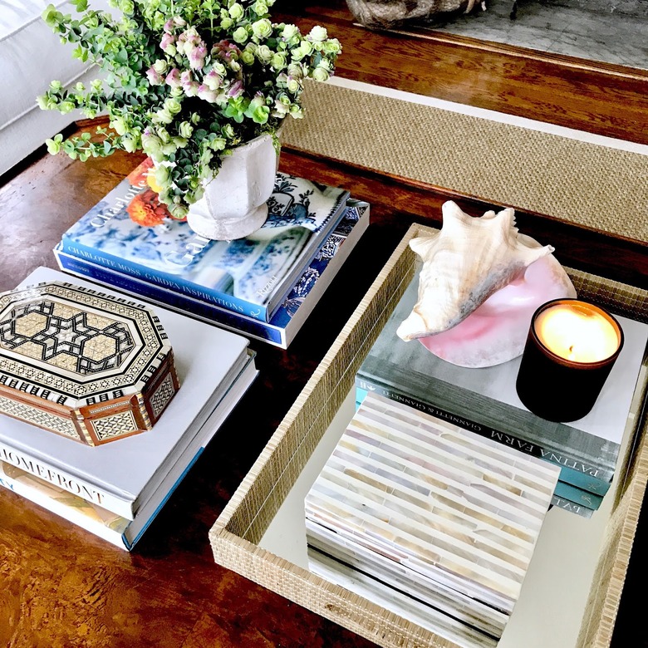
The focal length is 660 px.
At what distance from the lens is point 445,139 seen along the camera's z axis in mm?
968

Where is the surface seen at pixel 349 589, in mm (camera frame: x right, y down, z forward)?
(19, 198, 490)

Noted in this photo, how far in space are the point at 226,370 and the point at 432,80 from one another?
3.38 ft

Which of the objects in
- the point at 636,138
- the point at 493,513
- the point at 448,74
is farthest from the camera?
the point at 448,74

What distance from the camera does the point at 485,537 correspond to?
456mm

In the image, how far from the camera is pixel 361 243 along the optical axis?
2.55 ft

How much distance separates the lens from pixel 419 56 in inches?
59.7

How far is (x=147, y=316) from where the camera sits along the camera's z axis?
1.79ft

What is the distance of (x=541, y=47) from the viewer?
210cm

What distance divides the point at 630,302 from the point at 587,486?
8.6 inches

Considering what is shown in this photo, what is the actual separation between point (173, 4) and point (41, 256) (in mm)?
369

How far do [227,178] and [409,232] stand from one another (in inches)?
8.1

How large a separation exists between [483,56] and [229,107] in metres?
1.13

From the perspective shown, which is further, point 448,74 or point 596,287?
point 448,74

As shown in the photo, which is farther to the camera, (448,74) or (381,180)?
(448,74)

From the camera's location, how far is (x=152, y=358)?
0.52 metres

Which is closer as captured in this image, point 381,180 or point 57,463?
point 57,463

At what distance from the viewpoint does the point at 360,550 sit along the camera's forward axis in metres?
0.48

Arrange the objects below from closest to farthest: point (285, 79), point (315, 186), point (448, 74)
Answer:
point (285, 79), point (315, 186), point (448, 74)

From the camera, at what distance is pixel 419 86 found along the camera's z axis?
137 cm

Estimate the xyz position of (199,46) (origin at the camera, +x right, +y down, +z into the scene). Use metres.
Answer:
(-0.10, -0.21, 0.51)

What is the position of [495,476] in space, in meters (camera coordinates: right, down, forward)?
(0.13, 0.11, 0.49)

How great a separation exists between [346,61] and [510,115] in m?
0.46
